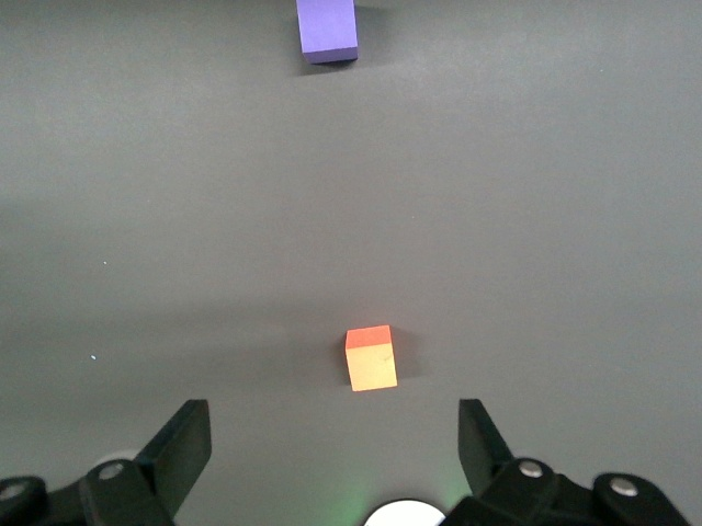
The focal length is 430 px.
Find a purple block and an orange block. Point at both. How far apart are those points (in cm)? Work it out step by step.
Purple block: pixel (327, 21), depth ≈ 45.7 cm
Orange block: pixel (369, 345), depth ≈ 55.2 cm
Difference across the image ≈ 37.3 cm
Depth difference = 55.2 - 45.7 = 9.5 cm
Distance = √(difference across the image² + depth difference²) = √(37.3² + 9.5²) = 38.5 cm
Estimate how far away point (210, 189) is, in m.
0.56
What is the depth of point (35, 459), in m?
0.67
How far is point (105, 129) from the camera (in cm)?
54.3
